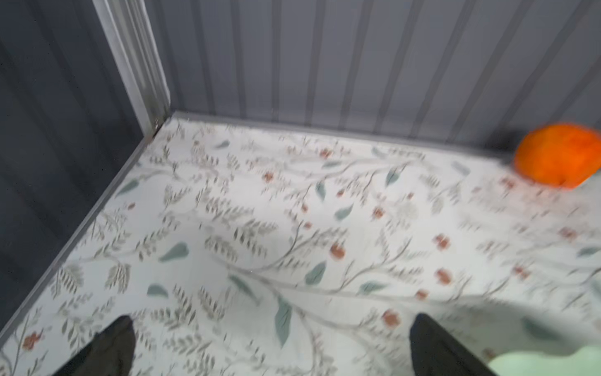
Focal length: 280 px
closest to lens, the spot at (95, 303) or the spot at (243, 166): The spot at (95, 303)
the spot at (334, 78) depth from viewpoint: 41.4 centimeters
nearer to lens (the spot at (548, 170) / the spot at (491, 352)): The spot at (491, 352)
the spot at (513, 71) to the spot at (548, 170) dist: 12.5 centimeters
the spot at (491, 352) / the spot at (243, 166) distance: 30.9 centimeters
